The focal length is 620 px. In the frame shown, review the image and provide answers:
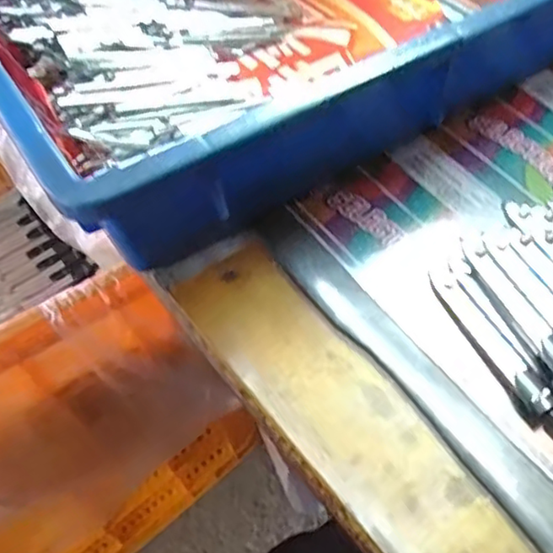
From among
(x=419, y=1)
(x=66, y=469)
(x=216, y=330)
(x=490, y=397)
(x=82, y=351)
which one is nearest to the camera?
(x=490, y=397)

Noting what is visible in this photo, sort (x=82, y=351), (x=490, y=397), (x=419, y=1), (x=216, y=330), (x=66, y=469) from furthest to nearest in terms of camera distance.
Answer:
(x=66, y=469)
(x=82, y=351)
(x=419, y=1)
(x=216, y=330)
(x=490, y=397)

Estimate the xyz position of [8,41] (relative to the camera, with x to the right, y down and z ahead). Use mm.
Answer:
(-162, -143, 429)

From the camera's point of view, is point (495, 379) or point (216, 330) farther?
point (216, 330)

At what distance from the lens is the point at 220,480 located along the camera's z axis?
92.4 centimetres

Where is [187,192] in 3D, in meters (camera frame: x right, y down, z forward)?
(-0.040, -0.038, 0.306)

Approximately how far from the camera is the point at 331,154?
0.348m

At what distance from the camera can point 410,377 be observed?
0.289 metres

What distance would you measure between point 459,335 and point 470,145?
144mm

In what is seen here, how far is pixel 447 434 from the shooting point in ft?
0.867

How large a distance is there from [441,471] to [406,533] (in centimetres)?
3.1

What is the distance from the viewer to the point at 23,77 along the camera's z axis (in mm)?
422

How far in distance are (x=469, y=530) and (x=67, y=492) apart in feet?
1.595

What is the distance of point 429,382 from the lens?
0.287m

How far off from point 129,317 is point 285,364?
26.4 cm

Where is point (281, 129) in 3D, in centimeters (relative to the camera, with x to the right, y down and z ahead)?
(0.4, -6.9, 30.5)

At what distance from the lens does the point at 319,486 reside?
0.892 ft

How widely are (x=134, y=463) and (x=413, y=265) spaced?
0.437 metres

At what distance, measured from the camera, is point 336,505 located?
0.879 feet

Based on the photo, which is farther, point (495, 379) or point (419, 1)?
point (419, 1)

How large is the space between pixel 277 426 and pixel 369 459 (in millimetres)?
46

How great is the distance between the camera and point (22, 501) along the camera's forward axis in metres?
0.600
